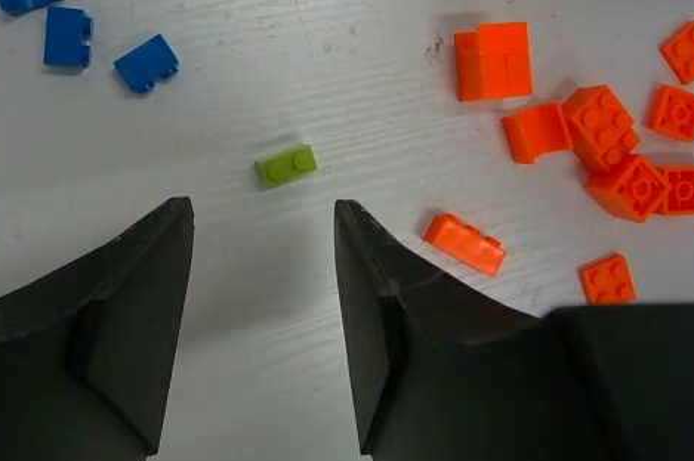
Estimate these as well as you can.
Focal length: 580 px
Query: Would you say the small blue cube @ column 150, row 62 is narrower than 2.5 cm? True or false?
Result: true
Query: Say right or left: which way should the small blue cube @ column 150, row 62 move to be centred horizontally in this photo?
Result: right
